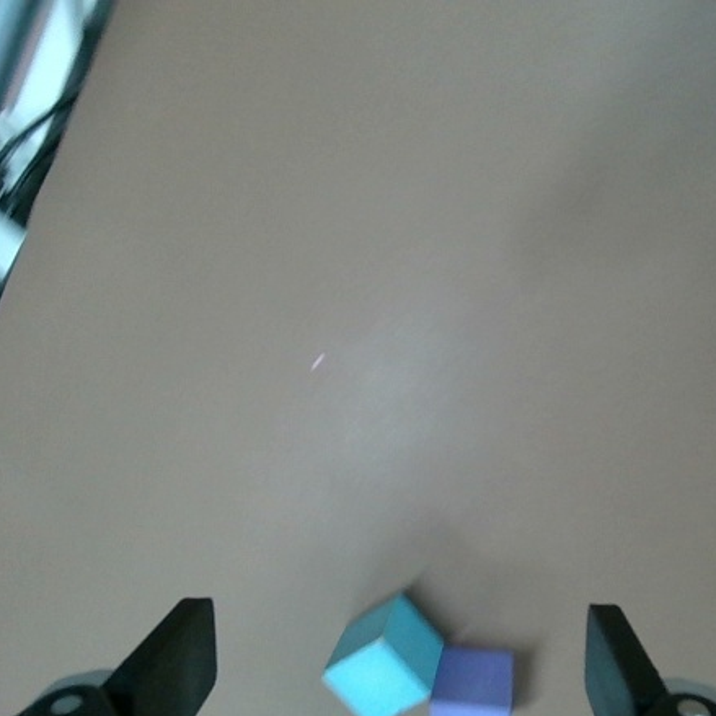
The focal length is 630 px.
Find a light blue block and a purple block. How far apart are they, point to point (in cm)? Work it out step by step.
Light blue block: at (380, 669), depth ≈ 46.7 cm
Purple block: at (472, 702), depth ≈ 46.5 cm
Offset across the image ≈ 7.2 cm
Depth offset = 46.7 - 46.5 = 0.2 cm
Total distance = sqrt(offset across the image^2 + depth offset^2) = sqrt(7.2^2 + 0.2^2) = 7.2 cm
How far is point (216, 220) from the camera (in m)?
0.449
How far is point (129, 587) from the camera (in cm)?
56.2
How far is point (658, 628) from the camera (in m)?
0.483
